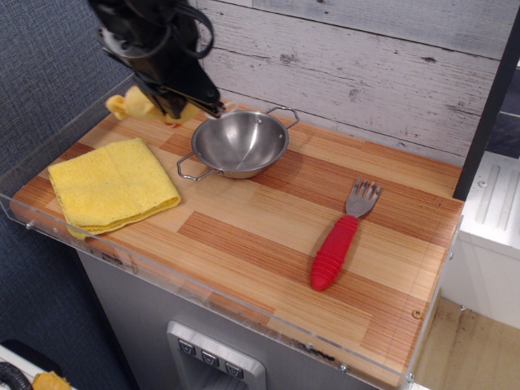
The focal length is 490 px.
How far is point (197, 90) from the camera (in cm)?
33.7
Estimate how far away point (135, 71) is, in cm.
35.8
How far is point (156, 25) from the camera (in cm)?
27.3
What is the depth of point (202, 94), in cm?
33.6
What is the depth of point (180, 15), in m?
0.308
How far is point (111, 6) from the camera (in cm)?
26.5
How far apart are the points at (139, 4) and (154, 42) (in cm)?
4.9
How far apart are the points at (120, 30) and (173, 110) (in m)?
0.096
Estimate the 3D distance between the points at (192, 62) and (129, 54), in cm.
5.6
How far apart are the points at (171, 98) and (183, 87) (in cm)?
1.9
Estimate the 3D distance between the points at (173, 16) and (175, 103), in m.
0.079
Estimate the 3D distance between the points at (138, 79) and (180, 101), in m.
0.034
